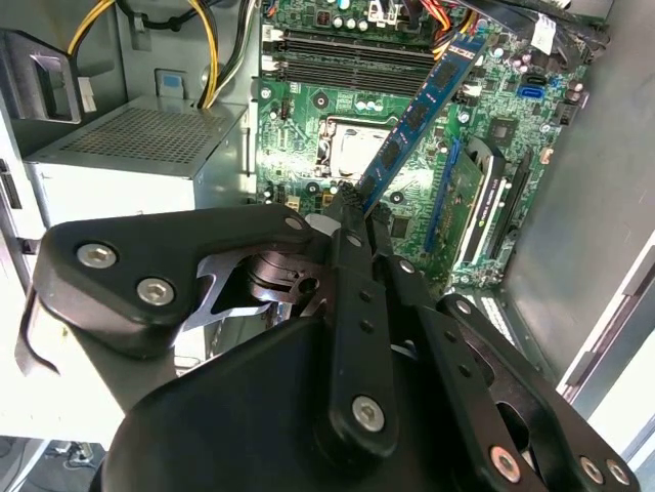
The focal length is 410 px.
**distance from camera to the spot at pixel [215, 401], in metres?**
Looking through the camera, the spot at pixel [215, 401] is about 0.062 m away.

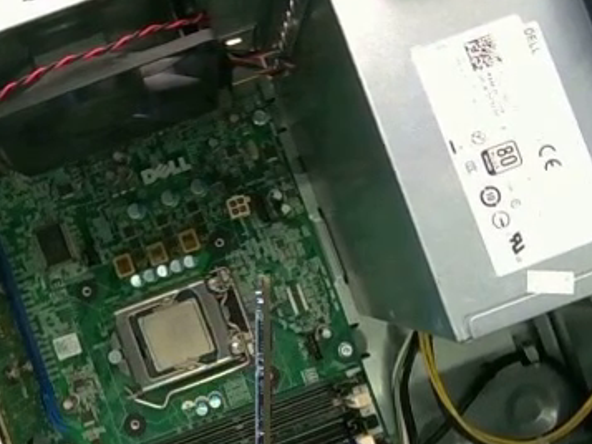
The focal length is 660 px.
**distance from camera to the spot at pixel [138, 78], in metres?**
Looking through the camera, the spot at pixel [138, 78] is about 0.236 m away.

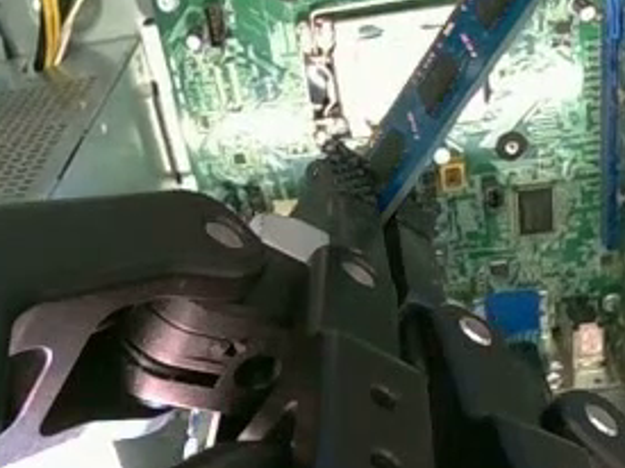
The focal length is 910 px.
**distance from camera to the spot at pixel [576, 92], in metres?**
Looking through the camera, the spot at pixel [576, 92] is about 0.341 m away.

